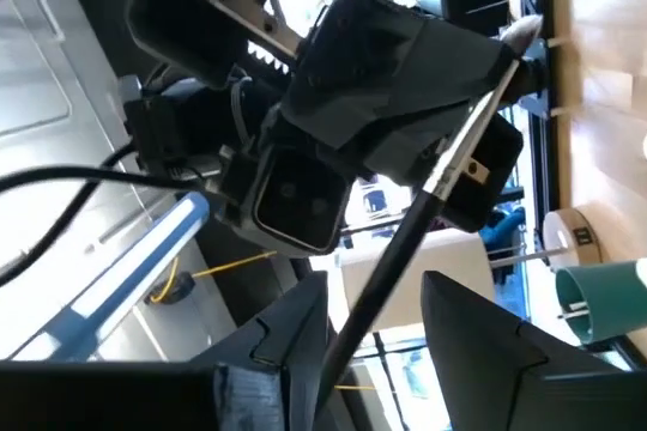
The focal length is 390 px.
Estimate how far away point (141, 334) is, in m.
2.846
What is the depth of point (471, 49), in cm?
11.1
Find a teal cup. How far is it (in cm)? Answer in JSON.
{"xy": [604, 286], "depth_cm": 40.1}
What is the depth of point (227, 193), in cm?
18.8
